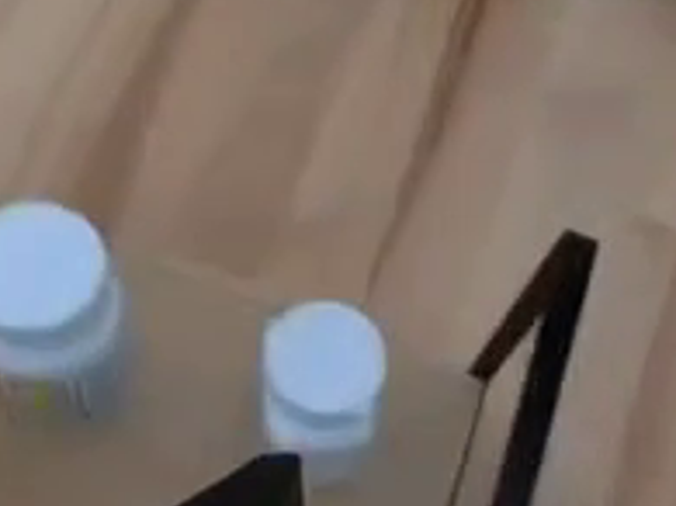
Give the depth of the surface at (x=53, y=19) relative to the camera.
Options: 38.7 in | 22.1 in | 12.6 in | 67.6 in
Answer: 22.1 in
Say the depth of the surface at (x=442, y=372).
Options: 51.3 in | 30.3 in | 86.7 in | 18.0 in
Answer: 18.0 in
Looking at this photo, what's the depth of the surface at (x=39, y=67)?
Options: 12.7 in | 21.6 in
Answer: 21.6 in
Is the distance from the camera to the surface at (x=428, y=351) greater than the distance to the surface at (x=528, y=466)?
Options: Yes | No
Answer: Yes
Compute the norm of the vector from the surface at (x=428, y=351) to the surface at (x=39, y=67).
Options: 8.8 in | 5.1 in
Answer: 8.8 in
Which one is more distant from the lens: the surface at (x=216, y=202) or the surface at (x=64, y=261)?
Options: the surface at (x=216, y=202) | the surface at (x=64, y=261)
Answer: the surface at (x=216, y=202)
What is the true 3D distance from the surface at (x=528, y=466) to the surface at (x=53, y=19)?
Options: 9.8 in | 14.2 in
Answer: 14.2 in
